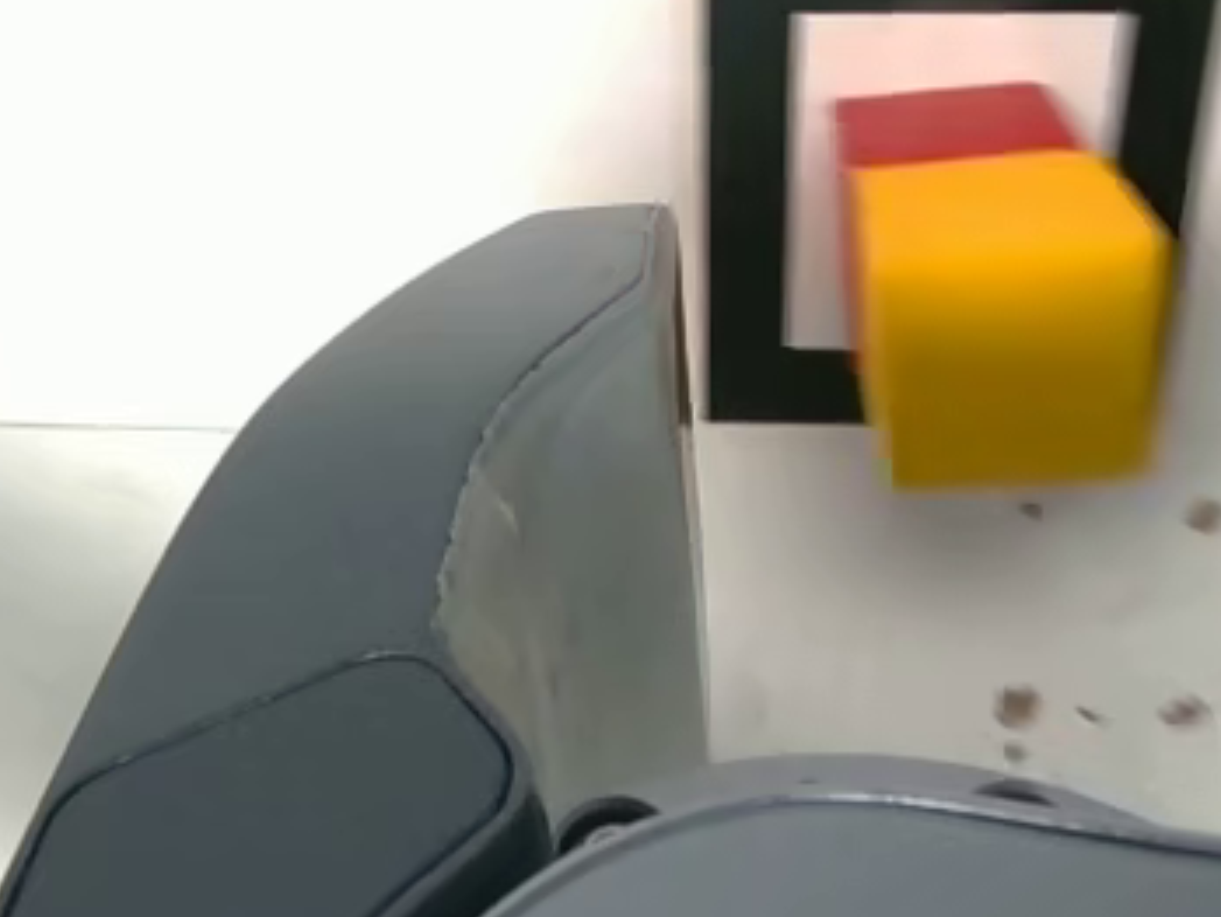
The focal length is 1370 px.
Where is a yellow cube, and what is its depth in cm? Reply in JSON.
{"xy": [1012, 274], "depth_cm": 19.2}
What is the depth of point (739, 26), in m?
0.258
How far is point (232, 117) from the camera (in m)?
0.272
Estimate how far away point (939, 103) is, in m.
0.257
